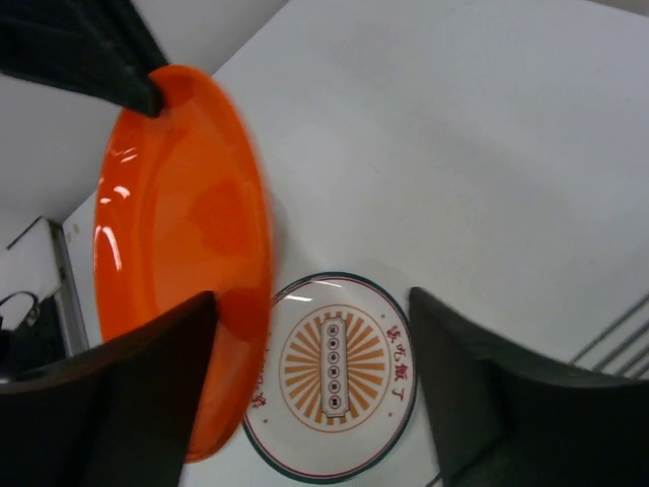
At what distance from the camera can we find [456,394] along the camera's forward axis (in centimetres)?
9.5

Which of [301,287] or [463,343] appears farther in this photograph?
[301,287]

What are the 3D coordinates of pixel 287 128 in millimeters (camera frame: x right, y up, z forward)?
(-51, 155, 526)

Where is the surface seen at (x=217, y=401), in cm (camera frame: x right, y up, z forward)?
(-3.6, -5.1, 13.1)

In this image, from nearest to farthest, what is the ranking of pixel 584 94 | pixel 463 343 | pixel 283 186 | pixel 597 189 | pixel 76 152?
pixel 463 343 < pixel 597 189 < pixel 584 94 < pixel 283 186 < pixel 76 152

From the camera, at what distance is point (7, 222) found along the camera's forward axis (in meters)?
0.689

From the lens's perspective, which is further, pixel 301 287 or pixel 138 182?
pixel 301 287

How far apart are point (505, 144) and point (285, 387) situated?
0.307 metres

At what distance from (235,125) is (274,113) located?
0.449 meters

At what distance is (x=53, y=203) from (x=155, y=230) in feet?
2.191

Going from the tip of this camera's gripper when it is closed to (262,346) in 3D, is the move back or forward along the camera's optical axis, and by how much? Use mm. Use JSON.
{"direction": "back", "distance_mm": 35}

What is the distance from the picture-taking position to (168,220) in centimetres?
17.9

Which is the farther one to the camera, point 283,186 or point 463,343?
point 283,186

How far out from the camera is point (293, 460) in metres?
0.339

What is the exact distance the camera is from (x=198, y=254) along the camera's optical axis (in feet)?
0.533

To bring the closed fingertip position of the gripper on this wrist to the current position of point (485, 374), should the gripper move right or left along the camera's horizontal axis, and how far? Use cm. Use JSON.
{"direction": "right", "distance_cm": 3.6}

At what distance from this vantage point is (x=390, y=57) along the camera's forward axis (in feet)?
1.622

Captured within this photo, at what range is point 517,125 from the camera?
379 mm

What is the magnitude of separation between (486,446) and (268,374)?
0.329 m

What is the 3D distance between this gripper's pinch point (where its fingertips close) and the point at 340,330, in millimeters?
228

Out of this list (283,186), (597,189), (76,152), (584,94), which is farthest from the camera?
(76,152)

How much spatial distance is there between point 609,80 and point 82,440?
0.452m

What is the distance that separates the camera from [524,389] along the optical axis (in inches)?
2.44

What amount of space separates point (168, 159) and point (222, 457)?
1.021 ft

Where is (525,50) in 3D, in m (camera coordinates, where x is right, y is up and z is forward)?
(0.206, 0.202, 0.409)

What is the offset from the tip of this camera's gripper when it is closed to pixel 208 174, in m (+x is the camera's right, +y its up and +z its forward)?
(-0.040, 0.047, 0.006)

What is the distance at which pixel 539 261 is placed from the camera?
1.052 ft
